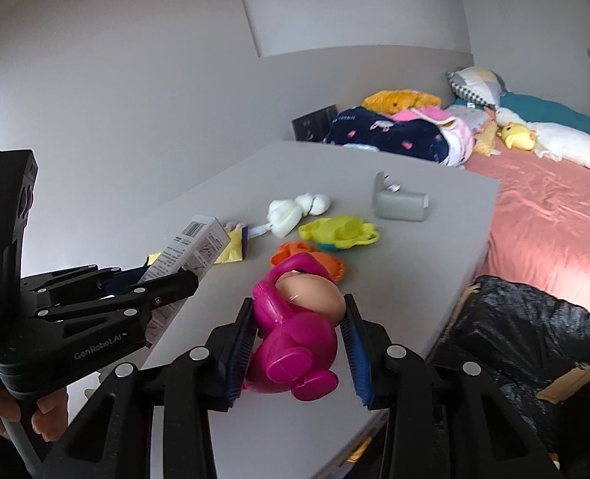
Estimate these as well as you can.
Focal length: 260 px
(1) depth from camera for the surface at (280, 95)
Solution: ~552mm.
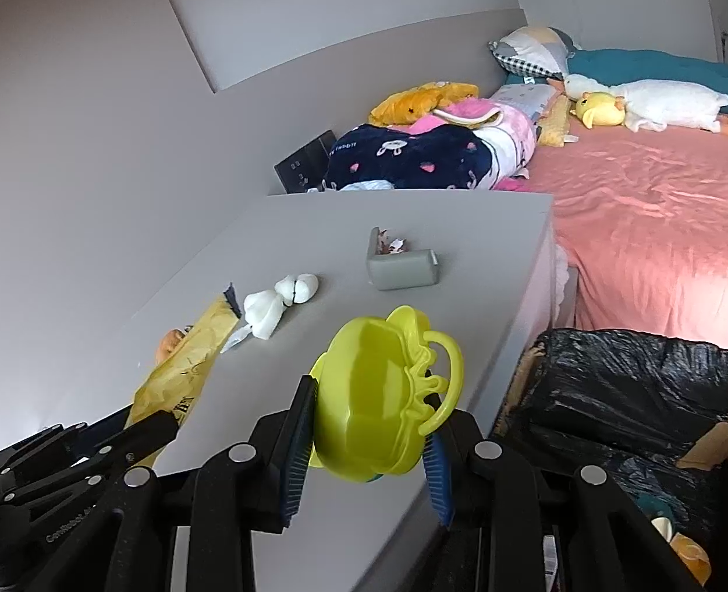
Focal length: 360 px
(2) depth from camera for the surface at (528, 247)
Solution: ~280mm.
